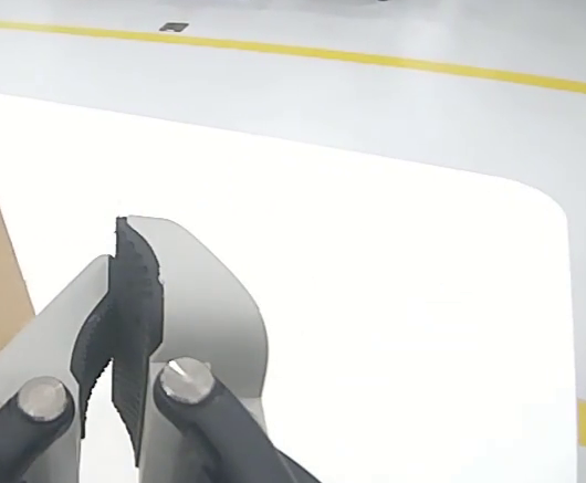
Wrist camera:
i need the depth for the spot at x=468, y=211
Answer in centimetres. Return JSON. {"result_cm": 50.7}
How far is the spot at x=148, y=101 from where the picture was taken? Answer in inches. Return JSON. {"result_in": 75.6}
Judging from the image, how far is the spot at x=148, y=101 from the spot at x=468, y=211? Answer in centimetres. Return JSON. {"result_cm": 164.2}
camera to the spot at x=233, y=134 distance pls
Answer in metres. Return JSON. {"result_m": 0.577}
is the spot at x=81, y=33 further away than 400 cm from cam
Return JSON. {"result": false}
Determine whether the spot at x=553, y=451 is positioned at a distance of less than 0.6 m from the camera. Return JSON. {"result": true}
